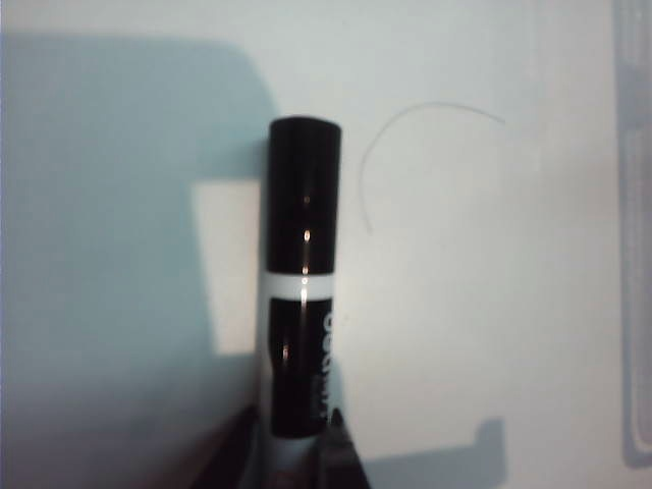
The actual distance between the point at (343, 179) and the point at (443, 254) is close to 1.1 inches.
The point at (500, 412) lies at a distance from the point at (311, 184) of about 2.9 inches.
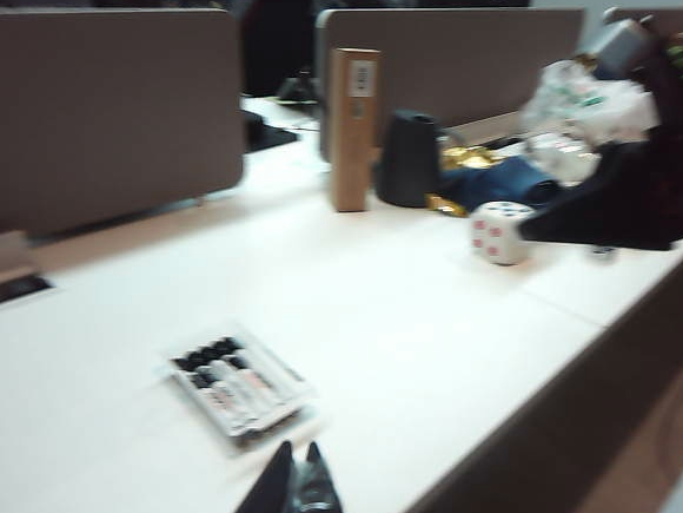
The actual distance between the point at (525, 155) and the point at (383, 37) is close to 18.2 inches.
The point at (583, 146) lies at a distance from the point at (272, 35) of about 60.5 inches.
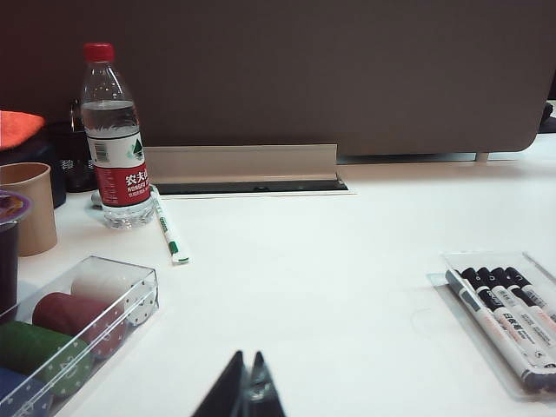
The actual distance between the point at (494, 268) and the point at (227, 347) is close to 11.4 inches.
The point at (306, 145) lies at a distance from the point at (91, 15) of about 15.8 inches.
